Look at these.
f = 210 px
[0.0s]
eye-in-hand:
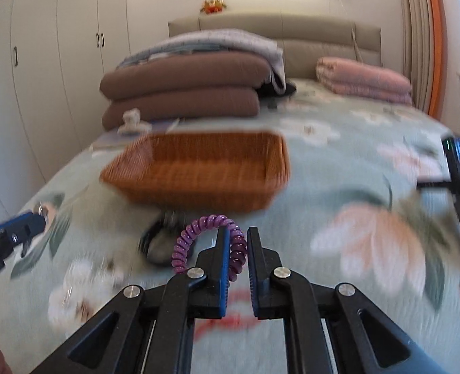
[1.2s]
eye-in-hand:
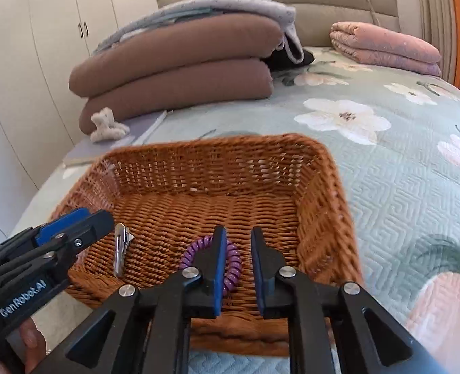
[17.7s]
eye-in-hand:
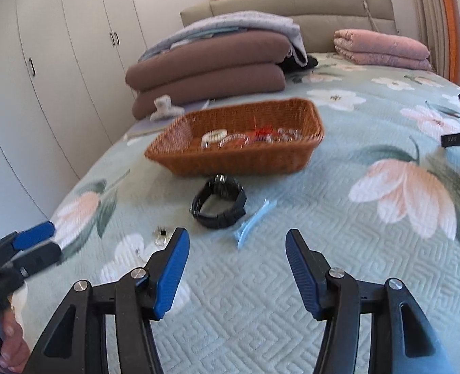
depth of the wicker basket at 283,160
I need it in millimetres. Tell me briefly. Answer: About 284 mm from the camera.
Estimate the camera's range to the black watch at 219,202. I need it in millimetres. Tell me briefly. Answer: 296 mm, roughly.
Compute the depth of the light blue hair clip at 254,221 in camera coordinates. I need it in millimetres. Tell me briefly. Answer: Depth: 251 mm.
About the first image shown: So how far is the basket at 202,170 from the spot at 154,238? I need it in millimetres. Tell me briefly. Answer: Around 159 mm, point to point.
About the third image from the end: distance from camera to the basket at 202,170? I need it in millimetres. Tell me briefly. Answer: I'd estimate 379 mm.
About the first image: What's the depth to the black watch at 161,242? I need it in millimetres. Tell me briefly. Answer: Around 261 mm.
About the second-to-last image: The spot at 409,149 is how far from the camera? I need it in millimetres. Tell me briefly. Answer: I'd say 244 mm.
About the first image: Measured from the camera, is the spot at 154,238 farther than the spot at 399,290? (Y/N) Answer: Y
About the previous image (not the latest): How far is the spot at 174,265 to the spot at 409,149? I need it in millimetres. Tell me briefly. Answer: They're about 373 mm apart.
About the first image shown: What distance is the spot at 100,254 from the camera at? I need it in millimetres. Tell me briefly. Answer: Depth: 243 mm.
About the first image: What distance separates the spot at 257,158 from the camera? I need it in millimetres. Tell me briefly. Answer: Approximately 394 mm.
